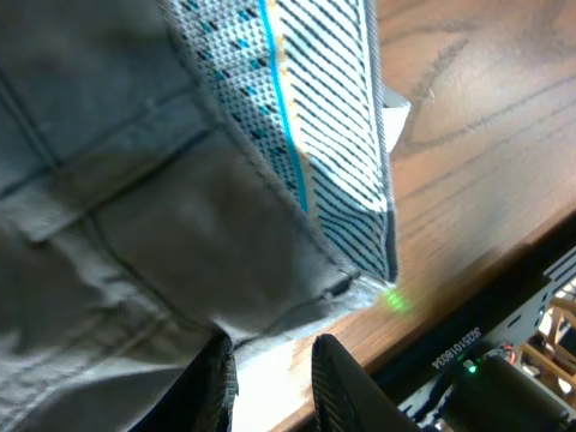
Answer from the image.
Work out how far the grey shorts at <67, 216> is from the camera's viewpoint. No need to be exact. Spell it out.
Eight centimetres
Which of the spot at pixel <473, 234> and the spot at pixel <55, 277> is the camera farther from?
The spot at pixel <473, 234>
Compared with the spot at pixel <490, 330>, is the spot at pixel <251, 143> farther from the camera? (Y/N)
N
